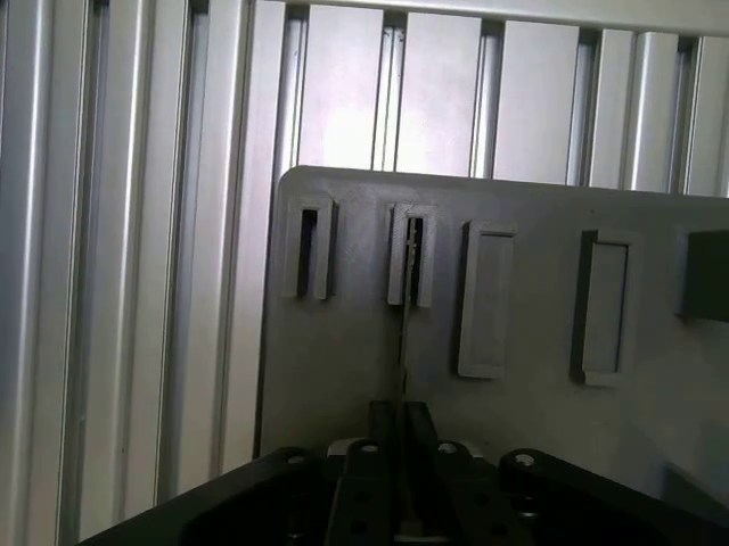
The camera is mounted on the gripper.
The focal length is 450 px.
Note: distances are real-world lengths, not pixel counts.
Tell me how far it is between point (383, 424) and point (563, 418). 3.4 inches
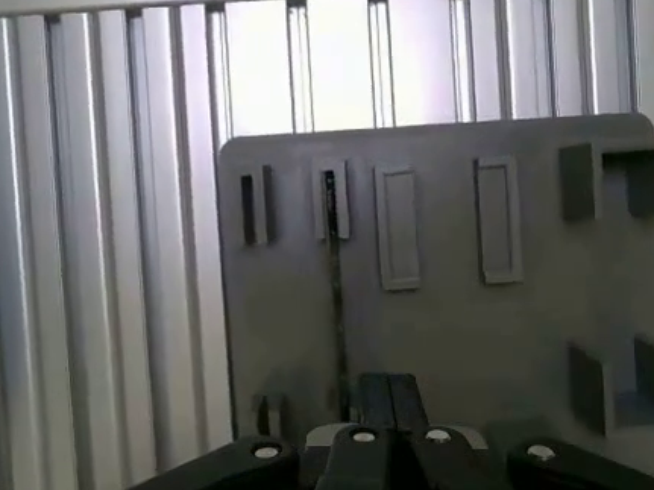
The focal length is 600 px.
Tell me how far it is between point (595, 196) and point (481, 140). 2.4 inches
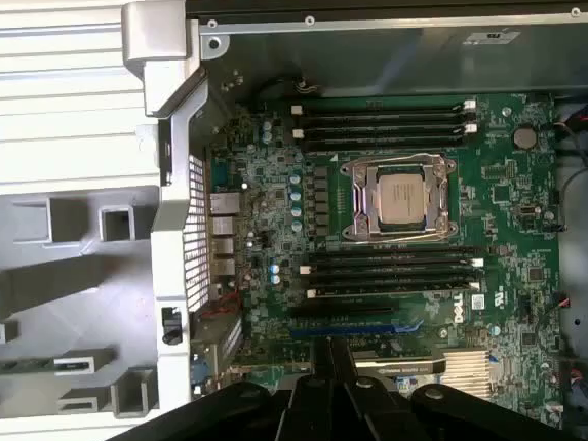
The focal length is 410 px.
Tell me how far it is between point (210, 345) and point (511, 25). 9.9 inches
